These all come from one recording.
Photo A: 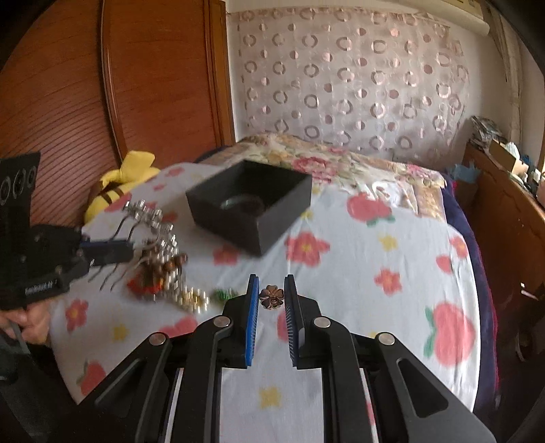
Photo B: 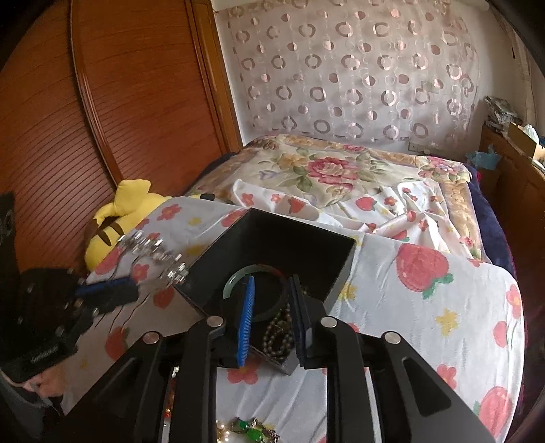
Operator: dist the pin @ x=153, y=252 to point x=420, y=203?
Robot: 0.87 m
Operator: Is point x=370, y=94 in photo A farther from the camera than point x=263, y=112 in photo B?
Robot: no
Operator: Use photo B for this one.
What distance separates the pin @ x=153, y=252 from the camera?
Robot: 0.12 m
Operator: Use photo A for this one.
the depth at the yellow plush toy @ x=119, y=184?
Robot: 0.64 m
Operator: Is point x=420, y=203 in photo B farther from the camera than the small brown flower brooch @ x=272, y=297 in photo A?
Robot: yes
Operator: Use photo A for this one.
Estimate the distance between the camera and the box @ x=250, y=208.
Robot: 0.31 m
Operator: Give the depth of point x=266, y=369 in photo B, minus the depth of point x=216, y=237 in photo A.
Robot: -0.12 m
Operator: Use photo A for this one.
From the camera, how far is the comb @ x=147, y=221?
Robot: 0.15 m
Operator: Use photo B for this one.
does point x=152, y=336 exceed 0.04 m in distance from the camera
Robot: yes
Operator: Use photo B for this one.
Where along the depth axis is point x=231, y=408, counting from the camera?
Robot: 0.13 m
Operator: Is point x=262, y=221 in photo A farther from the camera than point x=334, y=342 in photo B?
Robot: yes
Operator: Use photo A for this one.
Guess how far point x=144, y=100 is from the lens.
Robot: 0.72 m
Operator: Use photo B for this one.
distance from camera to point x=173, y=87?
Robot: 0.79 m
